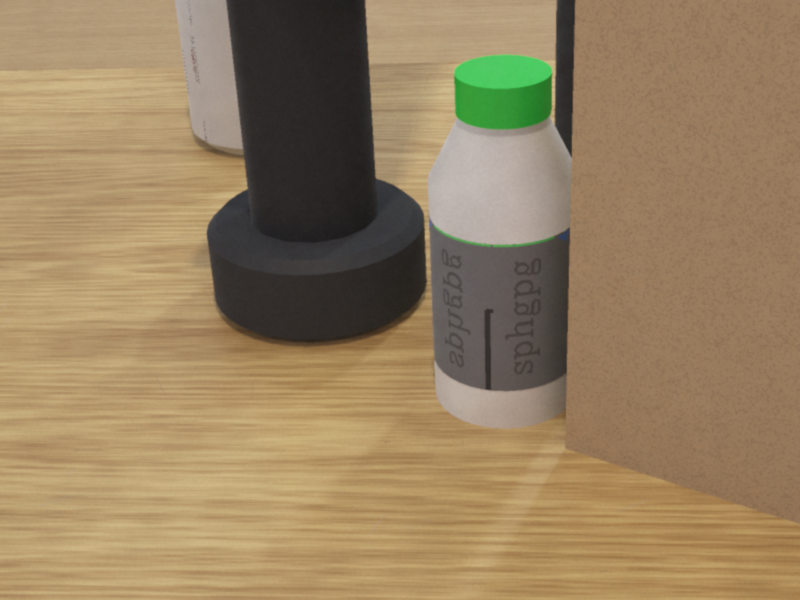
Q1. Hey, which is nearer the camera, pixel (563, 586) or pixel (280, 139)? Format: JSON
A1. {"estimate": "pixel (563, 586)"}

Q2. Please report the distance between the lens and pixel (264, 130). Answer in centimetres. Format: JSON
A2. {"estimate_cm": 46.3}

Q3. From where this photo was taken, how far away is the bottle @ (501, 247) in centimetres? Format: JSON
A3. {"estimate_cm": 39.8}

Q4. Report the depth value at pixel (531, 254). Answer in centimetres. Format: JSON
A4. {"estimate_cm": 40.1}

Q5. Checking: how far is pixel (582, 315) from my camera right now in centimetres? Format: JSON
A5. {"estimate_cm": 39.3}

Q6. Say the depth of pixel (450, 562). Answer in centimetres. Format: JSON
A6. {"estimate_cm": 37.6}

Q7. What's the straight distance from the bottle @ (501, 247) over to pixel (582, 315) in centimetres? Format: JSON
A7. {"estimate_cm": 3.2}

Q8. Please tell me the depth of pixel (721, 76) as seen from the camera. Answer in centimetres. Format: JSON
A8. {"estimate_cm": 33.4}

